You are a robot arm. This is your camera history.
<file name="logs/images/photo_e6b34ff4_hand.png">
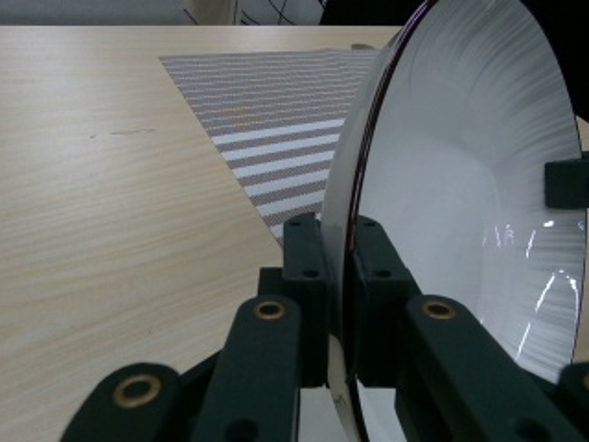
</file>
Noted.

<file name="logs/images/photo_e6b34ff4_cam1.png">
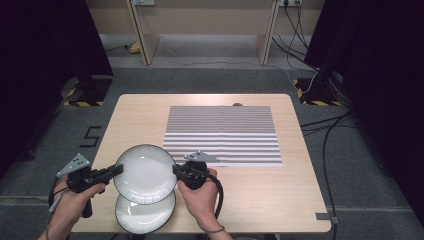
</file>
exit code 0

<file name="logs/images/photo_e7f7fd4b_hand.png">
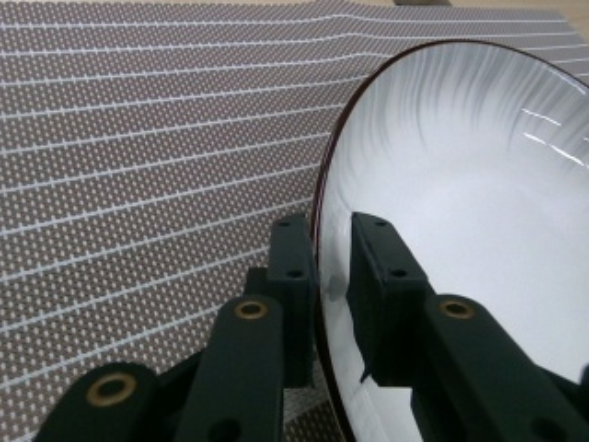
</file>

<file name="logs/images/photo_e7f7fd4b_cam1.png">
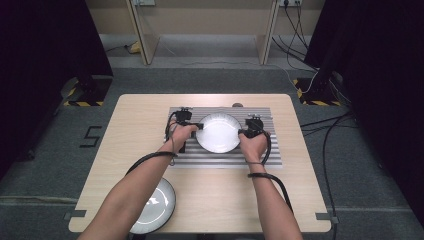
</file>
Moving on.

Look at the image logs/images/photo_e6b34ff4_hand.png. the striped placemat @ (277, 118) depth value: 40.4 cm
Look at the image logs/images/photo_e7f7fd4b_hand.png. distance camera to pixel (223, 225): 13.2 cm
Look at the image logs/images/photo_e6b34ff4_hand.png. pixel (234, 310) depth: 24.7 cm
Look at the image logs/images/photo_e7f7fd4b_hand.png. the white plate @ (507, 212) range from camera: 16.8 cm
